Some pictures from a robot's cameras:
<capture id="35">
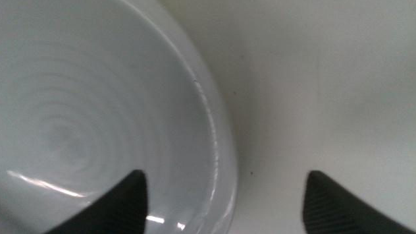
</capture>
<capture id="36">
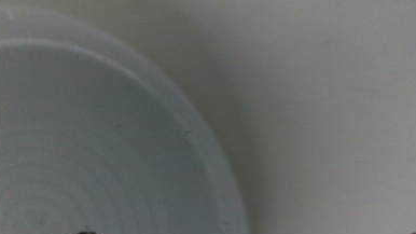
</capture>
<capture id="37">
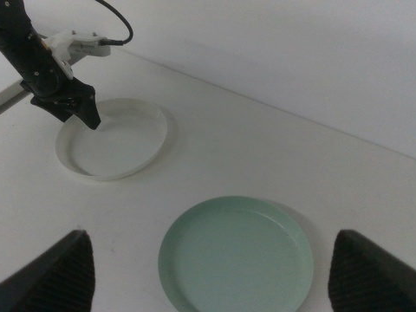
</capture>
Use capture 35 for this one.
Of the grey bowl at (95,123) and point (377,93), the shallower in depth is point (377,93).
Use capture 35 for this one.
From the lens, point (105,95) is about 15.0 cm away.
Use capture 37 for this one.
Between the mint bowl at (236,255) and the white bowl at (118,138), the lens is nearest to the mint bowl.
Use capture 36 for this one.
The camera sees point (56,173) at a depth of 20.4 cm.
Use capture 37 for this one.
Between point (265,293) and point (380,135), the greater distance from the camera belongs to point (380,135).
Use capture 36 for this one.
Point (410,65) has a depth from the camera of 18.1 cm.
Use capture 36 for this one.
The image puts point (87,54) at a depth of 19.9 cm.
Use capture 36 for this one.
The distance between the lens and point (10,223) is 21.0 cm.
